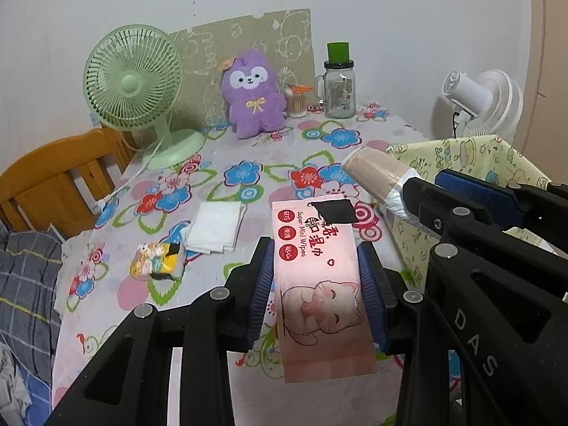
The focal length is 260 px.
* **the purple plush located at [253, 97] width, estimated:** 5.0 inches.
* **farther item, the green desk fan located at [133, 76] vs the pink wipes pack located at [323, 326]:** The green desk fan.
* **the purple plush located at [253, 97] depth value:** 22.4 inches.
